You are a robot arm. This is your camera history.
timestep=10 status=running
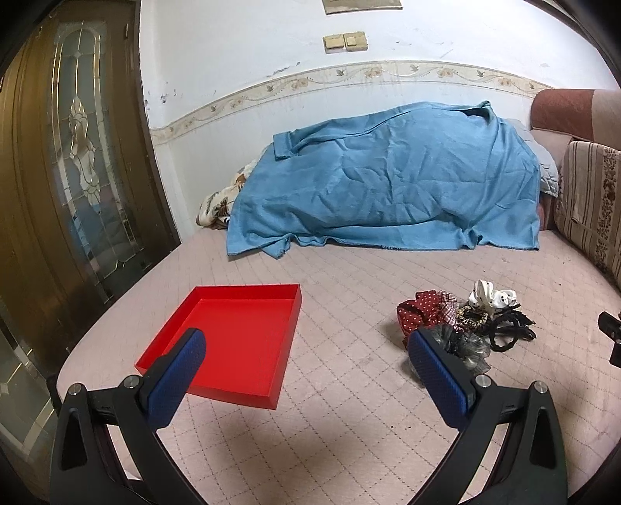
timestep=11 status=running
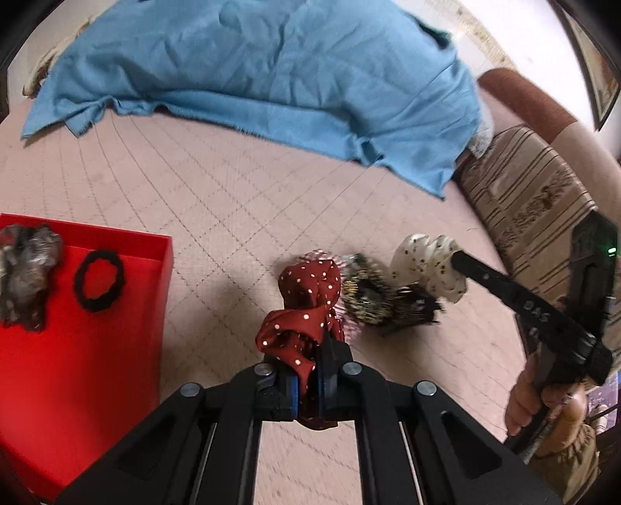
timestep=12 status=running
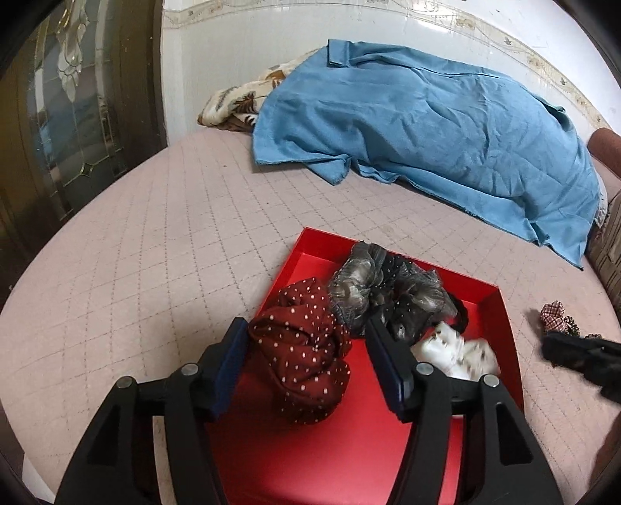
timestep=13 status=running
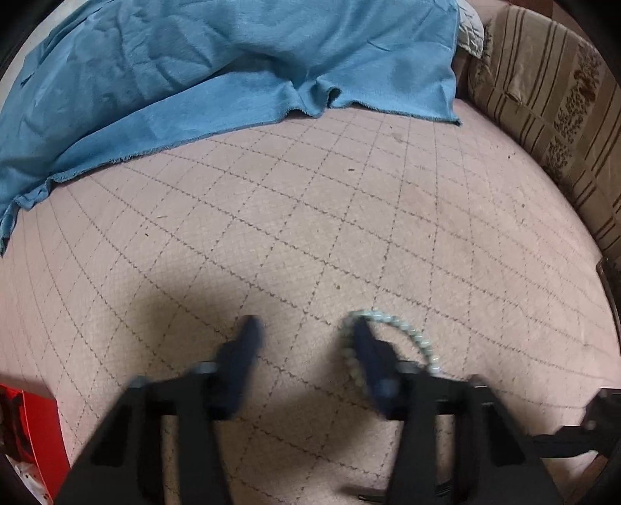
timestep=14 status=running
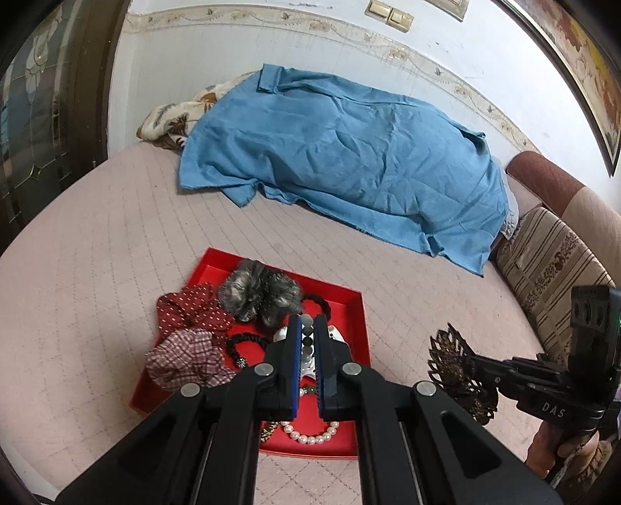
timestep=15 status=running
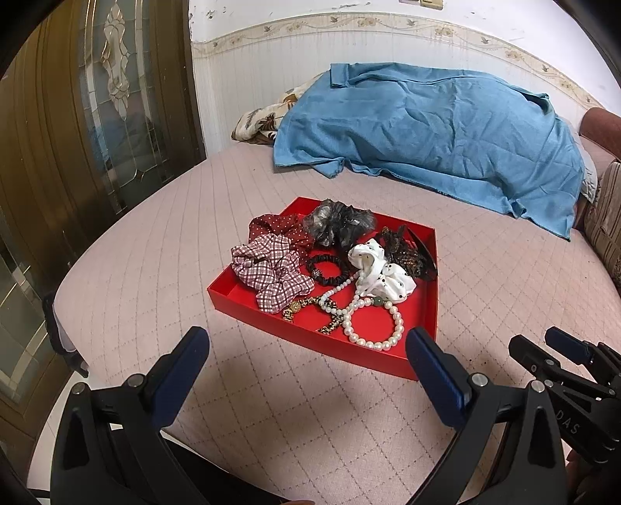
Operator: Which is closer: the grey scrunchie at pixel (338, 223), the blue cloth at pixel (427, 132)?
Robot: The grey scrunchie is closer.
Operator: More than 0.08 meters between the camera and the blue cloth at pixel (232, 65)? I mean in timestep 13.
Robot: yes
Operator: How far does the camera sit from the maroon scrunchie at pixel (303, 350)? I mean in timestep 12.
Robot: The depth is 0.118 meters.
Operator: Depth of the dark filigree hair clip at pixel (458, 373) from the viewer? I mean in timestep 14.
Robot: Close to 0.147 meters.
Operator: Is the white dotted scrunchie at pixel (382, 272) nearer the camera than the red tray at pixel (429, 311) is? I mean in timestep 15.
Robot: no
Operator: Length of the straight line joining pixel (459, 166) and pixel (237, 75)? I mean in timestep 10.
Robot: Estimated: 0.957 meters.
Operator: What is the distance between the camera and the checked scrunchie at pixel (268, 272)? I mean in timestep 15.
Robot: 0.255 meters.
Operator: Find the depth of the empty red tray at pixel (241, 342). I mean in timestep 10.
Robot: Roughly 0.368 meters.
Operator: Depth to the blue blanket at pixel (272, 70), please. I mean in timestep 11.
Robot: Estimated at 0.294 meters.
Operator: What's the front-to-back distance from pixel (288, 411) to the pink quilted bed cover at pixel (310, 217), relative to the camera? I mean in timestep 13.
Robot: Something like 0.058 meters.
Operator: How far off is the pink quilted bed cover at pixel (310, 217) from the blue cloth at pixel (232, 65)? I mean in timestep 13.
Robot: It's about 0.233 meters.
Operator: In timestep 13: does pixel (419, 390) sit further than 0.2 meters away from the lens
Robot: no
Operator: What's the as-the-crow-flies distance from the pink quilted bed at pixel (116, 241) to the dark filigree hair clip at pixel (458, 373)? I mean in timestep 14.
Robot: Roughly 0.480 meters.
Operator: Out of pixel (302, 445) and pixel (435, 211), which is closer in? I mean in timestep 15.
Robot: Pixel (302, 445), by the look of it.
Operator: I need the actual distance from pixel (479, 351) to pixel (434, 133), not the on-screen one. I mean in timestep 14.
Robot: 0.589 meters
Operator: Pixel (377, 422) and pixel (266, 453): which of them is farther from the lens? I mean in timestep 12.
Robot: My answer is pixel (377, 422).
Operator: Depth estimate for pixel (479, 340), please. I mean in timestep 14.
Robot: Approximately 0.401 meters.
